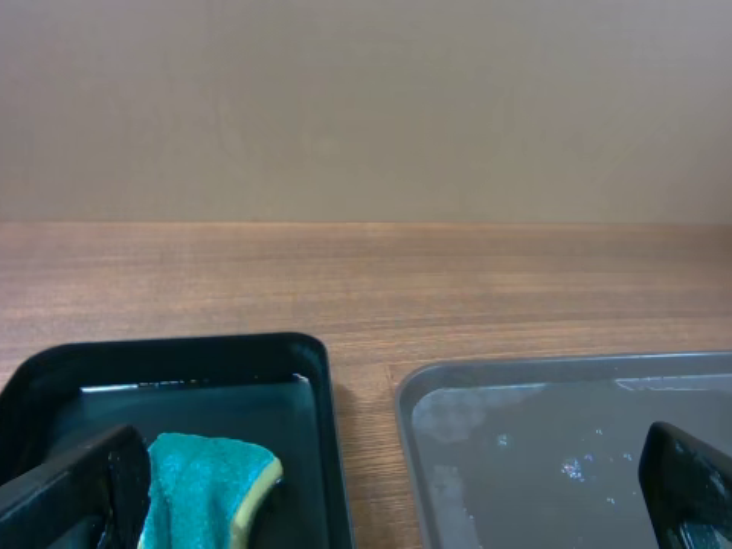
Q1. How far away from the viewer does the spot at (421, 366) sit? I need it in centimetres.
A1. 36.2

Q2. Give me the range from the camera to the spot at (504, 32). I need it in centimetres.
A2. 53.5

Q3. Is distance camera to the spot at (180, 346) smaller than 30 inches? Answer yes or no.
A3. Yes.

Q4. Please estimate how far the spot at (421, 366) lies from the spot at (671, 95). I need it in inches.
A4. 20.2

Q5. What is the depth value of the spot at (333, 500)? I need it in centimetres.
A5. 26.7

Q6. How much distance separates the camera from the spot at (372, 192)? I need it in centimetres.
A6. 61.2

